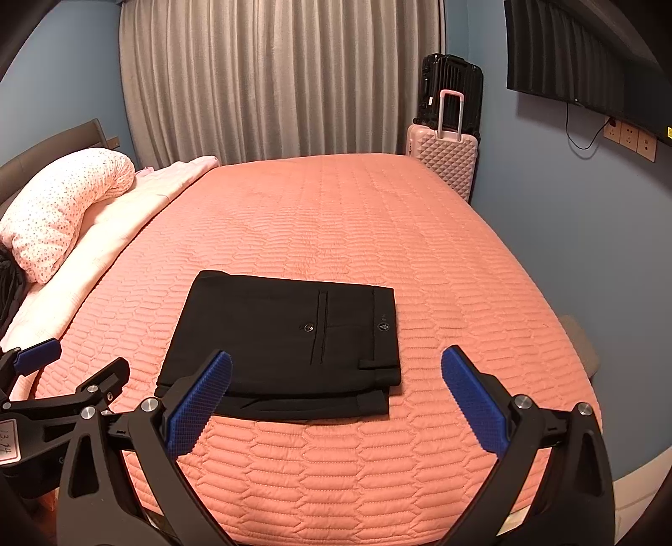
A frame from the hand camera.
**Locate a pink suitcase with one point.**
(443, 162)

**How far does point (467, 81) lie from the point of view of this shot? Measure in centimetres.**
99.4

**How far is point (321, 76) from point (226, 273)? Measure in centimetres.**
145.5

